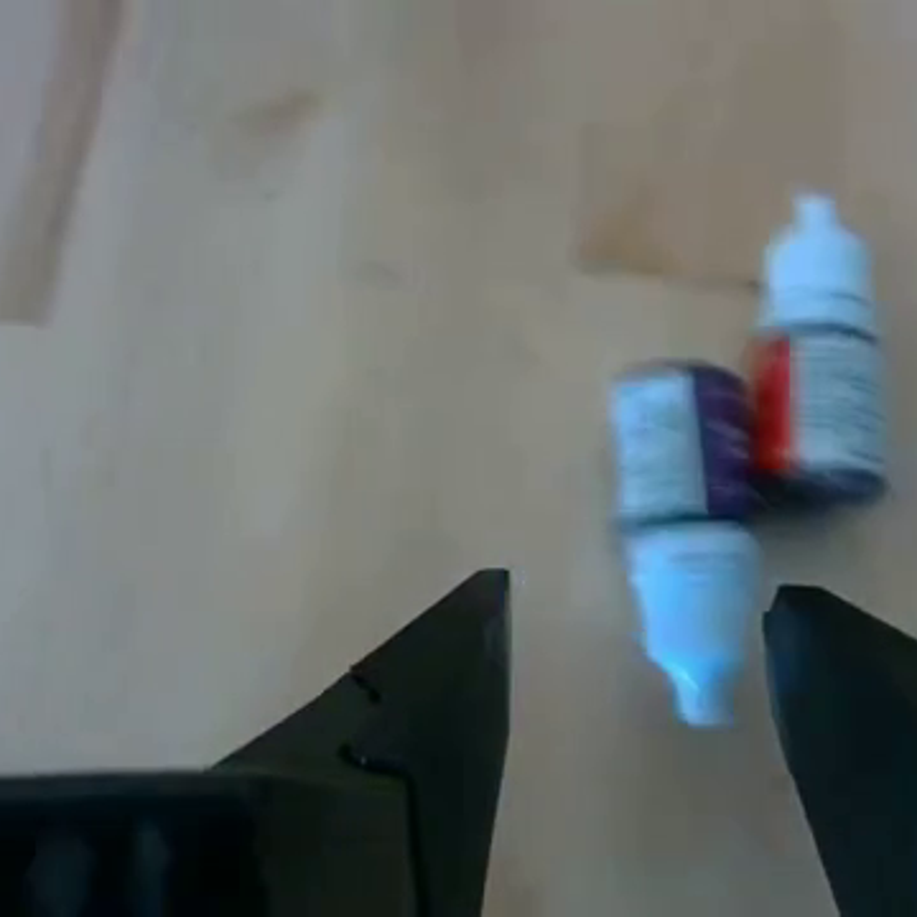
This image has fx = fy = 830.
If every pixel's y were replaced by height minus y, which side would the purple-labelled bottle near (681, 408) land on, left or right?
right
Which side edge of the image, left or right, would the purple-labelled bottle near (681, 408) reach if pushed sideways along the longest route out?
left
